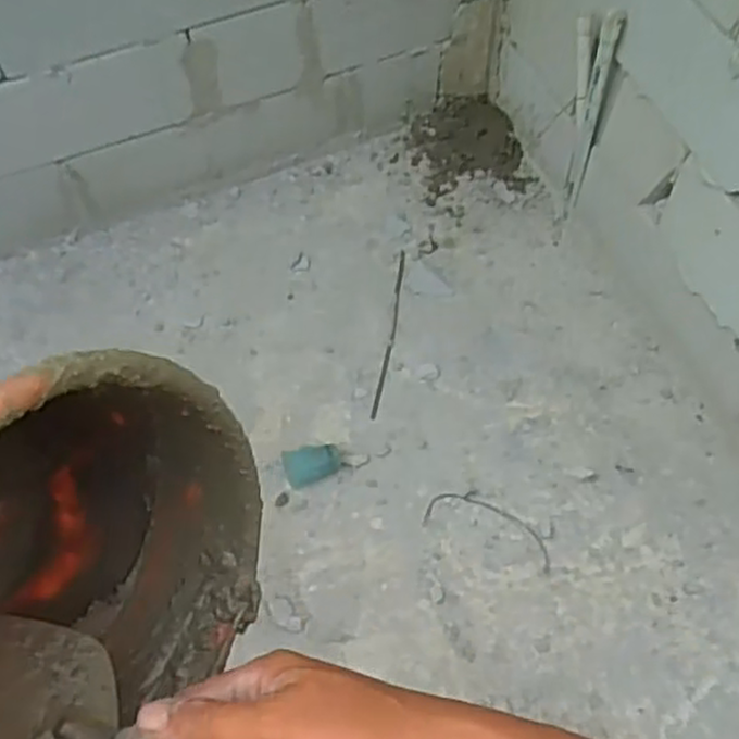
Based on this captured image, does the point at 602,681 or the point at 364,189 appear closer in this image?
the point at 602,681

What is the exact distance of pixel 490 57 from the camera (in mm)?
1733

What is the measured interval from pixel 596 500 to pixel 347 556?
17.83 inches

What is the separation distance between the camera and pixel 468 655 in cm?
138.6

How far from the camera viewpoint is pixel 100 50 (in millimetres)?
1428

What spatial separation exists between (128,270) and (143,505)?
127.4cm

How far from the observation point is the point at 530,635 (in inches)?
54.88

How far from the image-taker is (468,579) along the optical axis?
1.44 meters

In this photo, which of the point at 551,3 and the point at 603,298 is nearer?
the point at 551,3

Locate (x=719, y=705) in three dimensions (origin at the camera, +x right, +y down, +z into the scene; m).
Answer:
(0.557, 0.534, 1.325)

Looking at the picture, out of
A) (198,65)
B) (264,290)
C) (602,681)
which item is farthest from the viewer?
(264,290)

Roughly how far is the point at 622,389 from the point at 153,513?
1.22m

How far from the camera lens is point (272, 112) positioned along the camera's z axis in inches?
65.94

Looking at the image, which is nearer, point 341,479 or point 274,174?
point 341,479

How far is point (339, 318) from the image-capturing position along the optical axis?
65.23 inches

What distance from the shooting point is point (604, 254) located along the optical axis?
1632 millimetres

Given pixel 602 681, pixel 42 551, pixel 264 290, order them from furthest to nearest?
pixel 264 290 > pixel 602 681 > pixel 42 551

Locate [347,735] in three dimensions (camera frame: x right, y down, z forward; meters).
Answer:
(-0.009, 0.151, 0.346)

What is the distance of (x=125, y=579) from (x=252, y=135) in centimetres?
132.2

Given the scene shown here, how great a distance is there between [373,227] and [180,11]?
552 mm

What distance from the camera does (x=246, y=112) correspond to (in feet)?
5.42

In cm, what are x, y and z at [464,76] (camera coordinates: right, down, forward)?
(19.9, -61.2, 176.7)

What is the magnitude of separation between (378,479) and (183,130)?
0.77 metres
